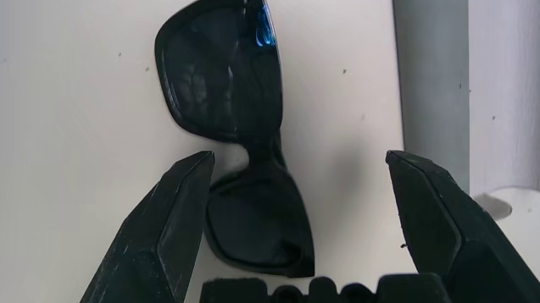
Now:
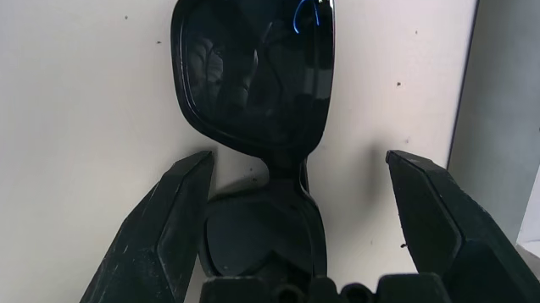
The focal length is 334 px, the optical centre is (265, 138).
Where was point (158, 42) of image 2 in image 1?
[147, 69]
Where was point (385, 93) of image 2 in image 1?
[339, 80]
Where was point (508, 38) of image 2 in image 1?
[422, 19]
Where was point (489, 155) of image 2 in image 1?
[434, 116]
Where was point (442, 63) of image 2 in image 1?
[381, 49]
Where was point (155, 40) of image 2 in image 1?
[144, 67]
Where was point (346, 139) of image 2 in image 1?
[314, 124]
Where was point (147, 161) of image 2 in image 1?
[151, 167]
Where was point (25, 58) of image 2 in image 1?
[44, 97]
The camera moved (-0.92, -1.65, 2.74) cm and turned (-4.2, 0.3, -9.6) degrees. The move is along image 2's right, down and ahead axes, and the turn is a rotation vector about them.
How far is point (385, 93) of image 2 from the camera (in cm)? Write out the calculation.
Same point in image 1: (339, 80)
Lens distortion: small
Corrected for the turn = (339, 80) rotated by (4.2, -0.3, 9.6) degrees = (349, 68)
Shift in x = 349 - 385 = -36 px
Pixels from centre = 349 - 265 = 84 px
Depth = (focal length * move right - pixels from centre * move ahead) / shift = (334 * (-0.92) - 84 * 2.74) / (-36) = (-307.28 - 230.16) / (-36) = -537.44 / (-36) = 14.9 cm
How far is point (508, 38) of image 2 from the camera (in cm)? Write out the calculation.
Same point in image 1: (422, 19)
Lens distortion: small
Corrected for the turn = (422, 19) rotated by (4.2, -0.3, 9.6) degrees = (444, 20)
Shift in x = 444 - 508 = -64 px
Pixels from centre = 444 - 265 = 179 px
Depth = (focal length * move right - pixels from centre * move ahead) / shift = (334 * (-0.92) - 179 * 2.74) / (-64) = (-307.28 - 490.46) / (-64) = -797.74 / (-64) = 12.5 cm
